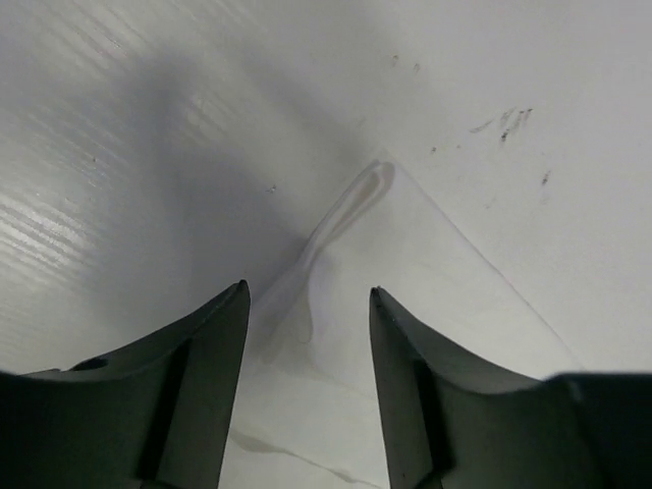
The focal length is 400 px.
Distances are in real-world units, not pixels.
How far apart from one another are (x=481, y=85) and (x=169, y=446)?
0.21 m

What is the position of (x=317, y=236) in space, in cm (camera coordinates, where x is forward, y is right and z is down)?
(19.4, -0.3, -0.5)

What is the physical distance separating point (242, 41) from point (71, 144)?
7.5 centimetres

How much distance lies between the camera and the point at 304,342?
20.9 cm

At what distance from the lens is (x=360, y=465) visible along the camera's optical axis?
0.26 m

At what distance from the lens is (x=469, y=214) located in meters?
0.23

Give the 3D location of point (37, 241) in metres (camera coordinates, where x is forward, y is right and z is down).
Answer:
(0.149, -0.109, -0.002)

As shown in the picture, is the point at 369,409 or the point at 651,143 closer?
the point at 369,409

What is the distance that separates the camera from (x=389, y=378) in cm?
10.0

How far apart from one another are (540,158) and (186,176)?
20.3 centimetres

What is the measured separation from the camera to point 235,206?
0.17 m

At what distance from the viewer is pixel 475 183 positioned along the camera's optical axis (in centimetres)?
22.4

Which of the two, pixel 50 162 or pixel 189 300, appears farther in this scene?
pixel 189 300

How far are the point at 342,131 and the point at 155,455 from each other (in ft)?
0.49

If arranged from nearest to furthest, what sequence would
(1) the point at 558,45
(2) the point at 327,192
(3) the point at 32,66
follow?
(3) the point at 32,66 < (2) the point at 327,192 < (1) the point at 558,45

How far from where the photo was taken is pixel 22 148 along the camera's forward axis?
13.8 centimetres

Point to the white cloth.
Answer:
[408, 306]

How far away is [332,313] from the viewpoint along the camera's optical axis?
0.691 ft
